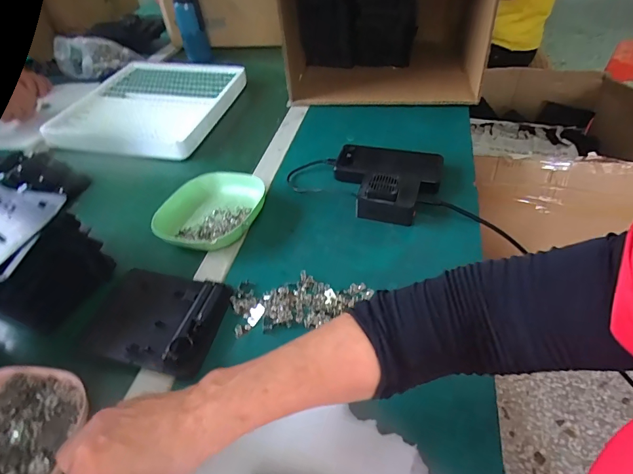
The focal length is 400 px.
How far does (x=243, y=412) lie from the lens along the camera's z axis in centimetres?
28.0

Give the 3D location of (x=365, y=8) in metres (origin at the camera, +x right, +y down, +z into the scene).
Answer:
(0.095, -0.446, 0.779)

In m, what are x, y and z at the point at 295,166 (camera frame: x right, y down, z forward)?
(-0.034, -0.113, 0.642)

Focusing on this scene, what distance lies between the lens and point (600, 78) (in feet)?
3.766

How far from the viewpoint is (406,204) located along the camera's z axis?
51.4 cm

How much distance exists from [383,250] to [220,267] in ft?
0.679

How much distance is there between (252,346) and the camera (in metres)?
0.417

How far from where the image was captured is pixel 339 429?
33.4 centimetres

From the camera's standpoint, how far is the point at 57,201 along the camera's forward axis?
43.9 centimetres

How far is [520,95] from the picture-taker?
1.214 meters

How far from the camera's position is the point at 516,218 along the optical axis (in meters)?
0.906

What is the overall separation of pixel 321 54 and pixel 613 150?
91.4cm

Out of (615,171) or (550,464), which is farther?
(550,464)

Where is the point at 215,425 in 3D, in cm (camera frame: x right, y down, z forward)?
(-6.9, 13.0, 27.5)

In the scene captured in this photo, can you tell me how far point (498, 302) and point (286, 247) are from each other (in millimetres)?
299

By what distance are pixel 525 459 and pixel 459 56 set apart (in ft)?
3.249

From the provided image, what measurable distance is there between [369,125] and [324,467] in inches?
21.80

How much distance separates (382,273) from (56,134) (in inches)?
25.07

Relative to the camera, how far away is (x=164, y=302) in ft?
1.456

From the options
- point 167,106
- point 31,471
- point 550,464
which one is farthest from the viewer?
point 550,464

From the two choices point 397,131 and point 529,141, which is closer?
point 397,131

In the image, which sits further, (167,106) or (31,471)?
(167,106)

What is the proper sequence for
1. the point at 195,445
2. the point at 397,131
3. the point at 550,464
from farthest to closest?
the point at 550,464 > the point at 397,131 > the point at 195,445
